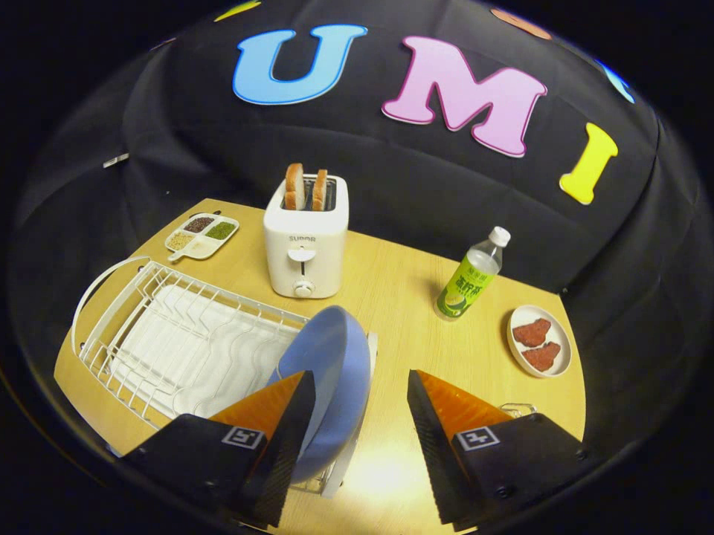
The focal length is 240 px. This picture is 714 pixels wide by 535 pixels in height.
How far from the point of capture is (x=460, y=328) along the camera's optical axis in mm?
418

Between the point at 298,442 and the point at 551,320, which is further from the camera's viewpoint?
the point at 551,320

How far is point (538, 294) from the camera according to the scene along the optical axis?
53.4cm

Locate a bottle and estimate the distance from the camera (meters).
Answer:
(470, 279), 0.350 meters

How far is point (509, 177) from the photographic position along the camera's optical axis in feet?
1.528

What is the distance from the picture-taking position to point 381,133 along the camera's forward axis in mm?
455

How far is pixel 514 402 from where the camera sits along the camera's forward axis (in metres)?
0.295

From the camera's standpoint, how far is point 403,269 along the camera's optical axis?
524 millimetres

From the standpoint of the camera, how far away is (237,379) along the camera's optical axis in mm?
276

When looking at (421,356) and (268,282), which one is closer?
(421,356)

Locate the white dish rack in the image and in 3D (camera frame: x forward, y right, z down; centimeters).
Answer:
(184, 342), at (29.2, -27.2, 12.8)

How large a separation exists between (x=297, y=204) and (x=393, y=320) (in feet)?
0.899

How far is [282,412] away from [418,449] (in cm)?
28.6

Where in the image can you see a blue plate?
(332, 357)

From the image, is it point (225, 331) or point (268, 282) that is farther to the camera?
point (268, 282)

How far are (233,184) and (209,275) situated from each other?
1.129ft

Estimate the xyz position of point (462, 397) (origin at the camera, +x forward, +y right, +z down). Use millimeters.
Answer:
(95, 52, 73)

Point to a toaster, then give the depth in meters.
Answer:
(305,238), 0.316 meters

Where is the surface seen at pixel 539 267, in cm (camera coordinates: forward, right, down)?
(63.1, 59.2, -0.9)

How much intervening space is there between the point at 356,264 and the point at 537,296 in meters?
0.501

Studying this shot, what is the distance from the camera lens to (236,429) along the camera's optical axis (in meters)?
0.060
